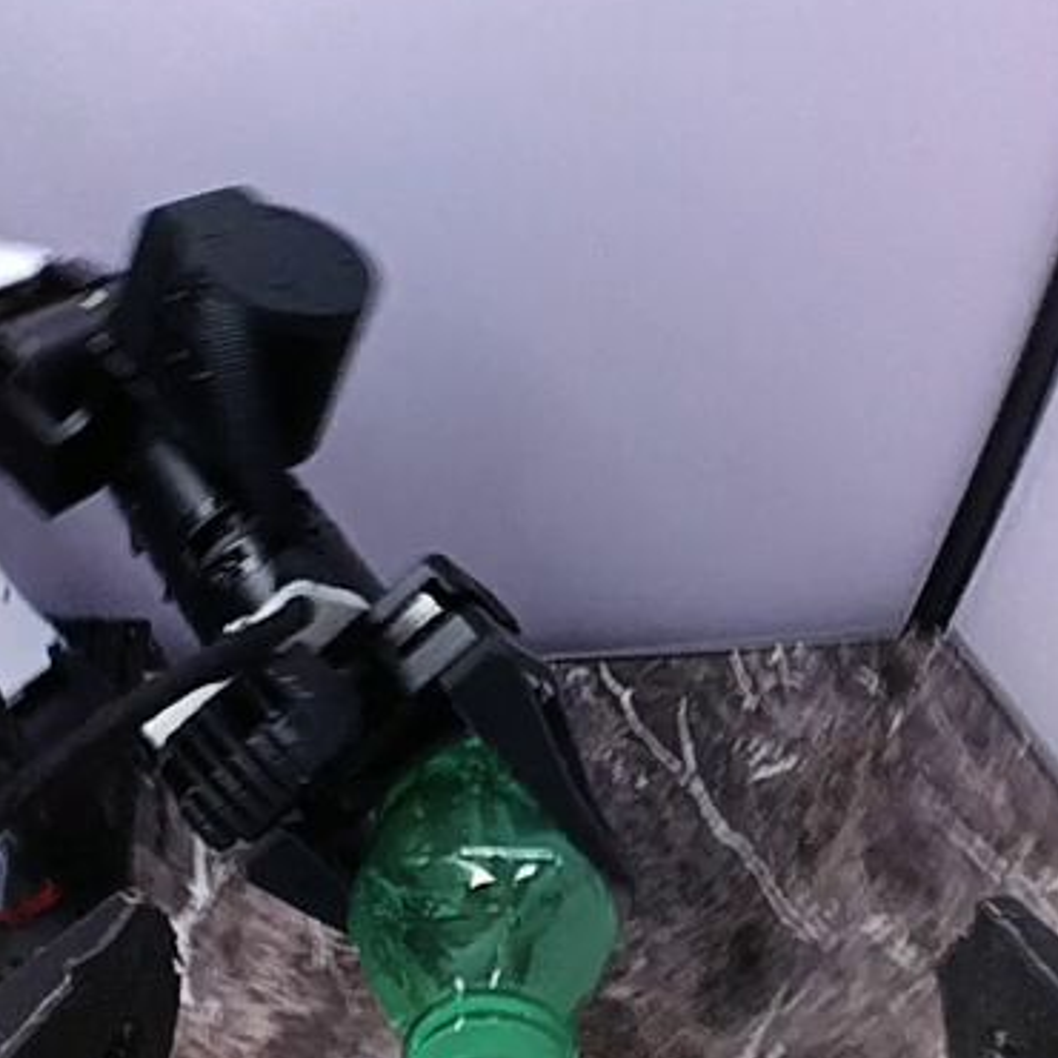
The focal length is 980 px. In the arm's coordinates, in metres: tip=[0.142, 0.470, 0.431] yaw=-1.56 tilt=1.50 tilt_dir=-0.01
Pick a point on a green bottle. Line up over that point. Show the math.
Green bottle: at (484, 922)
Where the gripper would land: below the picture
Gap right in the picture ≈ 0.000 m
Gap up in the picture ≈ 0.061 m
Picture right, in the arm's axes = (cos(yaw), sin(yaw)) = (cos(-1.56), sin(-1.56)) = (0.011, -1.000)
Picture up, in the arm's axes = (-sin(yaw), cos(yaw)) = (1.000, 0.011)
Move = gap right × picture right + gap up × picture up = 0.000 × (0.011, -1.000) + 0.061 × (1.000, 0.011) = (0.061, 0.001) m
New position = tip + move = (0.142, 0.470) + (0.061, 0.001) = (0.203, 0.471) m
Distance to move = √(0.061² + 0.001²) = 0.061 m
Lined up already (within 0.02 m)? 0.061 ≥ 0.02, so no
